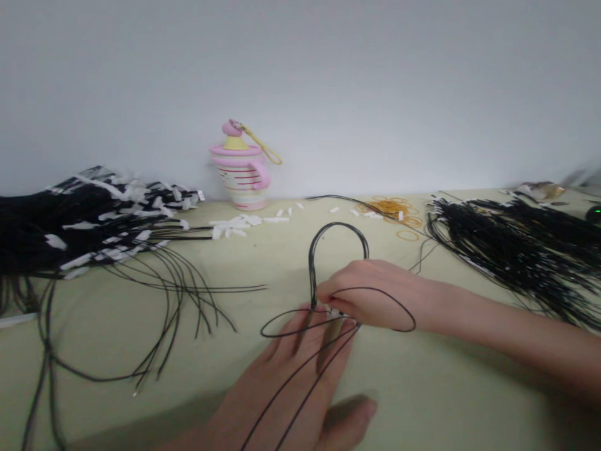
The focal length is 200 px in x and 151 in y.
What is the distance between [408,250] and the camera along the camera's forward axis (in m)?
0.330

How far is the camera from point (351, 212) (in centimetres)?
47.0

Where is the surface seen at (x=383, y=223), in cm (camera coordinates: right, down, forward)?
(18.7, -0.7, 42.0)

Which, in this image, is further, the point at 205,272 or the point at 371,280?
the point at 205,272

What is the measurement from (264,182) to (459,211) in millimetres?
486

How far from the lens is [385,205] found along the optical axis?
0.507 meters

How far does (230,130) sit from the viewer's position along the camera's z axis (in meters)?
0.382

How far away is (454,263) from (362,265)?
9.41 inches

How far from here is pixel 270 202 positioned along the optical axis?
0.517 metres

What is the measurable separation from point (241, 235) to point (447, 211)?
1.615 ft

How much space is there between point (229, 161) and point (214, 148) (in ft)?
0.142

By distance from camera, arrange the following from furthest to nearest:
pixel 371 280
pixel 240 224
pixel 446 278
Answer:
pixel 240 224 → pixel 446 278 → pixel 371 280

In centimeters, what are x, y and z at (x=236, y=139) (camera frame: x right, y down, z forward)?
(-11.4, -21.2, 39.7)

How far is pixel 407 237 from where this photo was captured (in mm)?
368

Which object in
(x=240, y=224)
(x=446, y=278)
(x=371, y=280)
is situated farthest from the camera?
(x=240, y=224)

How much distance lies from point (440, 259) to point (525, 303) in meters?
0.124

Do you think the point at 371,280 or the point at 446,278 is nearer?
the point at 371,280

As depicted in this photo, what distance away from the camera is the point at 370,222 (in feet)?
1.391

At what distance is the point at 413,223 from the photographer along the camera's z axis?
1.374 ft

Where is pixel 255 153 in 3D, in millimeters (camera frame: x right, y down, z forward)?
(-83, -186, 410)

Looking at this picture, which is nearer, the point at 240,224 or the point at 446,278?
the point at 446,278

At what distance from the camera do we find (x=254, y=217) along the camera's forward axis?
0.446m

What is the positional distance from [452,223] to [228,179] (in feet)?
1.655
